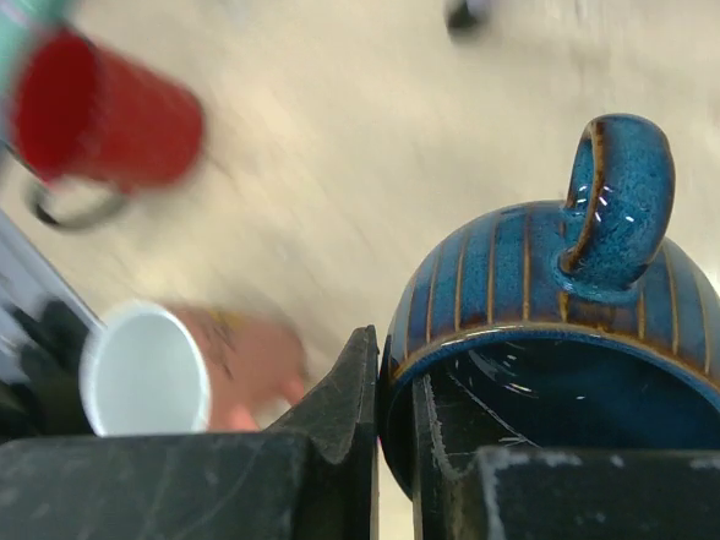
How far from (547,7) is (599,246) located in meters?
0.24

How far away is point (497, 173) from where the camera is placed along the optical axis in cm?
29.1

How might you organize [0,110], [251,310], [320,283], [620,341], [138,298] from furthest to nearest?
[0,110] → [138,298] → [251,310] → [320,283] → [620,341]

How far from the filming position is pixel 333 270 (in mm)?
337

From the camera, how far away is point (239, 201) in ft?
1.22

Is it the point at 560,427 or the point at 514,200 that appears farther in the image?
the point at 514,200

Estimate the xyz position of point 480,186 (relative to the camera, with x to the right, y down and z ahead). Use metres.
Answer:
(0.068, -0.047, 0.295)

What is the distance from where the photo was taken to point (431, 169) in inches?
12.16

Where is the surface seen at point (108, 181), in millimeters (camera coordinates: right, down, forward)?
(-159, -56, 351)

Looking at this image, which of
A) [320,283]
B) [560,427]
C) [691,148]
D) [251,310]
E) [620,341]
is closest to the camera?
[620,341]

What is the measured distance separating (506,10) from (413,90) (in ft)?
0.22

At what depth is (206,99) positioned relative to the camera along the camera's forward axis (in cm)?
38.8

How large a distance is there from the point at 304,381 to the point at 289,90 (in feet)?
0.62

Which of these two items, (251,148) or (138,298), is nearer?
(251,148)

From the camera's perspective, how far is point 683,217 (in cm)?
24.7

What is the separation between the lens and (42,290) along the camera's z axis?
0.46 m

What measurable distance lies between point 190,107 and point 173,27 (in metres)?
0.08

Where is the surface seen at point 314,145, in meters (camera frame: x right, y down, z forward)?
(-0.029, -0.080, 0.347)

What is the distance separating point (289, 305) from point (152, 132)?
137 mm

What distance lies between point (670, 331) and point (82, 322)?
444 millimetres

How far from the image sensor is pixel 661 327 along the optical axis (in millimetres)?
92

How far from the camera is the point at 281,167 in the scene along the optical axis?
35.8 cm

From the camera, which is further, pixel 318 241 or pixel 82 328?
pixel 82 328
